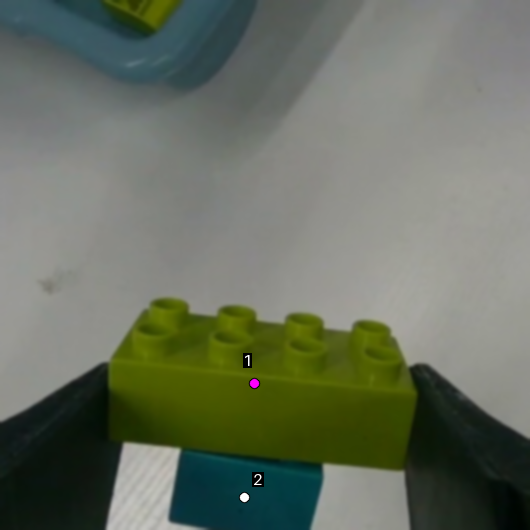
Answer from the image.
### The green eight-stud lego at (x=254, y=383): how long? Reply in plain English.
The span of the green eight-stud lego at (x=254, y=383) along its longest direction is 6.2 centimeters.

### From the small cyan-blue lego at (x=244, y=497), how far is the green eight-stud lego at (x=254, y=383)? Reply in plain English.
The straight-line distance between the small cyan-blue lego at (x=244, y=497) and the green eight-stud lego at (x=254, y=383) is 2.8 centimeters.

